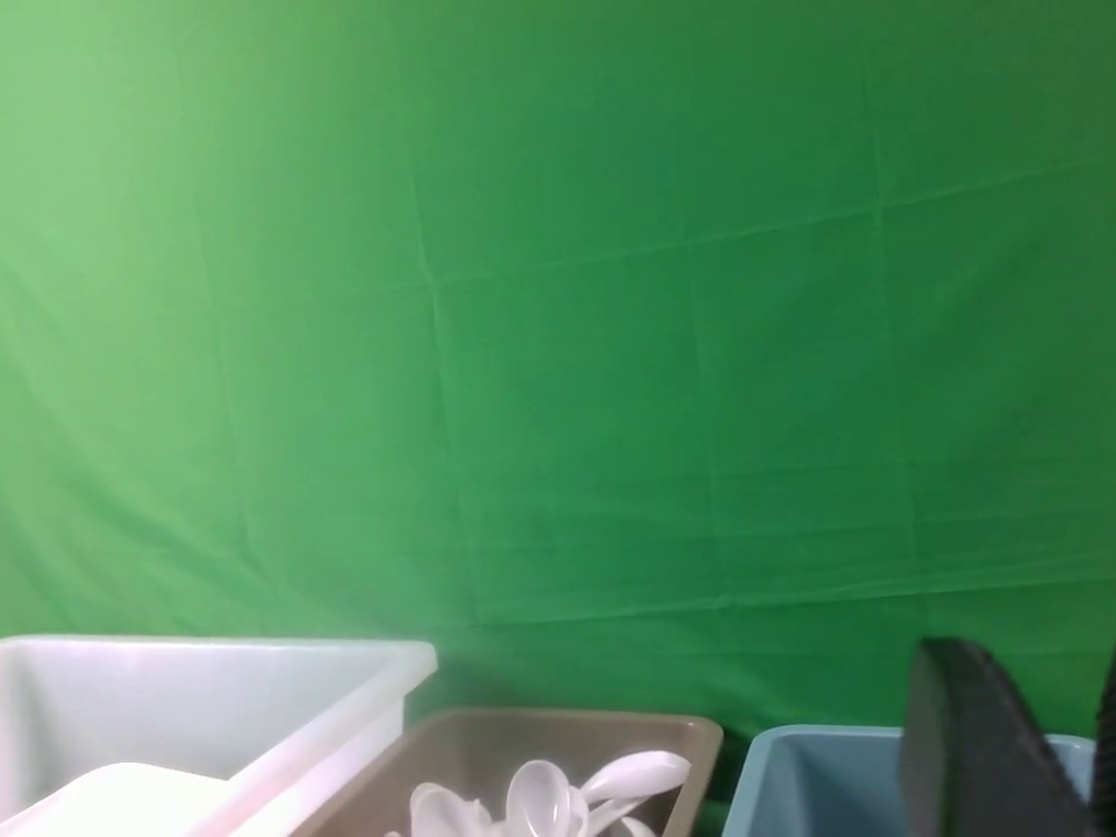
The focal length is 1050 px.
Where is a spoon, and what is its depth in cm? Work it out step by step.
Location: (537, 806)
Edges: (507, 798), (570, 798)
Apparent size = 570 - 507 = 63 px
Actual size ≈ 3.9 cm
Depth = focal length × actual size / apparent size = 1050 × 3.9 / 63 = 65.0 cm
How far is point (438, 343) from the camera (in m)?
0.772
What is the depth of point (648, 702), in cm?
76.1
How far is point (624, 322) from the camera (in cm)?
73.0
